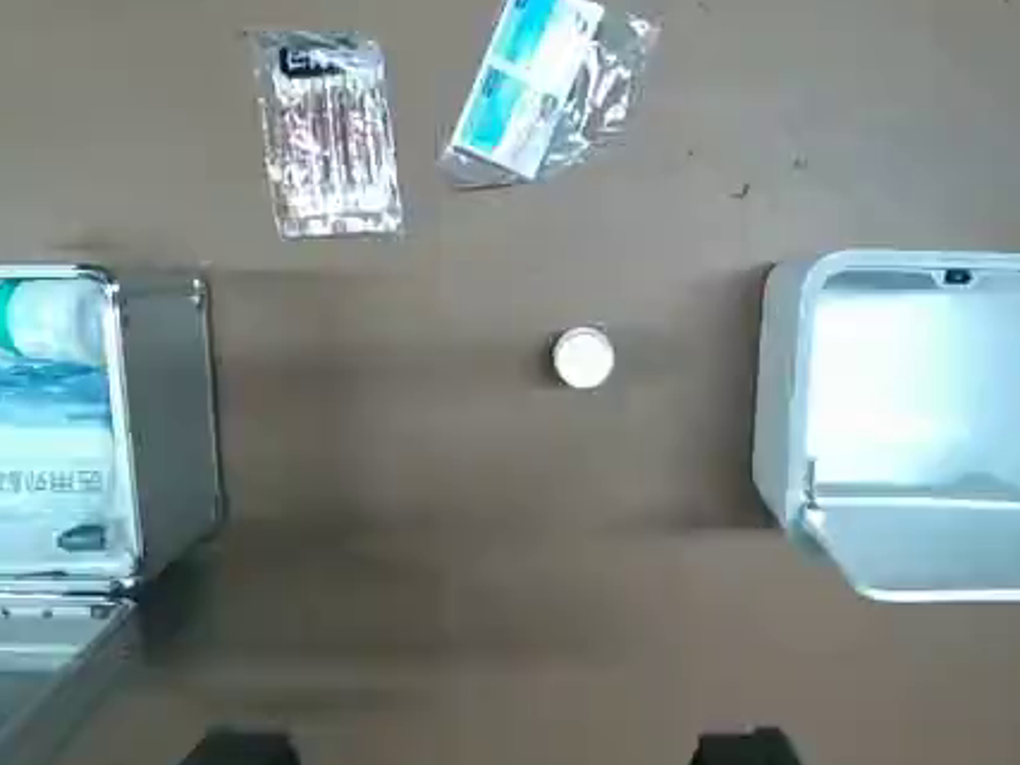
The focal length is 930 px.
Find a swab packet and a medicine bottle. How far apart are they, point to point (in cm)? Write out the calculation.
Swab packet: at (328, 130), depth ≈ 52.6 cm
Medicine bottle: at (586, 359), depth ≈ 49.4 cm
Difference in the image plane ≈ 19.9 cm
Depth difference = 52.6 - 49.4 = 3.2 cm
Distance = sqrt(difference in the image plane^2 + depth difference^2) = sqrt(19.9^2 + 3.2^2) = 20.2 cm
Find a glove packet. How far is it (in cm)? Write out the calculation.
Position in the image: (545, 75)
Edges: (513, 184), (588, 0)
Span in the image = sqrt((588 - 513)^2 + (184 - 0)^2) = 199 px
Actual span ≈ 10.7 cm
Depth = focal length * actual span / span in the image = 930 * 10.7 / 199 = 50.0 cm
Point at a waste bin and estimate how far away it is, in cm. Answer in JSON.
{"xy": [779, 393], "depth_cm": 48.2}
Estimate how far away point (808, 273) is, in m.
0.438
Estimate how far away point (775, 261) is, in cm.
53.7
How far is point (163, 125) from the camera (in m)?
0.528
